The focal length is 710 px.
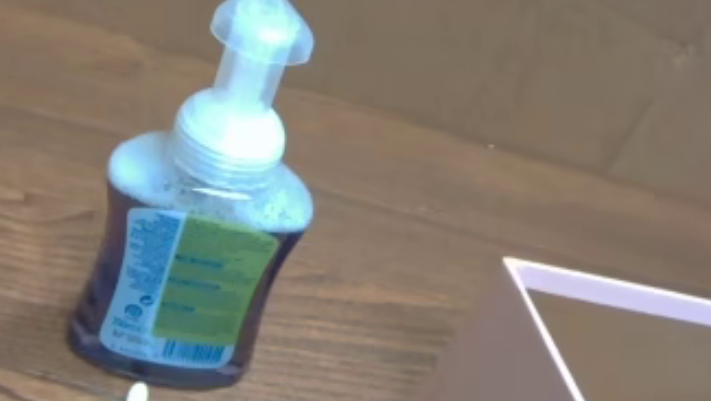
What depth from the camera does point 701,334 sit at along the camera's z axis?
33.3cm

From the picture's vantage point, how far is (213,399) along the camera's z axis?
308 mm

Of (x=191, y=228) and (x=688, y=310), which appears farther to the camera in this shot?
(x=688, y=310)

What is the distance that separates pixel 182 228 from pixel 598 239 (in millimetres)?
412

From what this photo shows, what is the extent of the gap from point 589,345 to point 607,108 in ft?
1.25

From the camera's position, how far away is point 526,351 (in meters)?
0.25

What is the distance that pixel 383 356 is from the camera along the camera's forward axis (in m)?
0.38

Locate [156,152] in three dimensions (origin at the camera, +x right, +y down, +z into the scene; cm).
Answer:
(-7.4, -1.8, 25.6)

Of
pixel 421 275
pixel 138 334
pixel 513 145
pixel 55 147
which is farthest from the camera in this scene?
pixel 513 145

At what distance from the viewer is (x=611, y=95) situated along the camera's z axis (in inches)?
25.72

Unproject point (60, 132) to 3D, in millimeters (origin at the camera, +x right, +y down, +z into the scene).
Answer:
(-187, -43, 427)

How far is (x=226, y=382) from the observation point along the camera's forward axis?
0.31m

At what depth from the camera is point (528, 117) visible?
658mm

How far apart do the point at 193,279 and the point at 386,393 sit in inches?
5.20

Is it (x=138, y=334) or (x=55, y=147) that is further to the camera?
(x=55, y=147)

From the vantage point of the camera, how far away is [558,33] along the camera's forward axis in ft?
2.02

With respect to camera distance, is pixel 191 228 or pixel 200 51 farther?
pixel 200 51

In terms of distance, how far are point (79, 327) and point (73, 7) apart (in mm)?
356

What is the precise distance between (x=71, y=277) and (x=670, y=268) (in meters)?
0.46

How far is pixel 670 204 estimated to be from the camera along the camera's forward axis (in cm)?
70.0

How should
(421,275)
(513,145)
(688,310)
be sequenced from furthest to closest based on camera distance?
(513,145) → (421,275) → (688,310)

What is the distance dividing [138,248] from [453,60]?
0.42 metres

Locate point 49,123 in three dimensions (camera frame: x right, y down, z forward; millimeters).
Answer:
(-195, -49, 429)
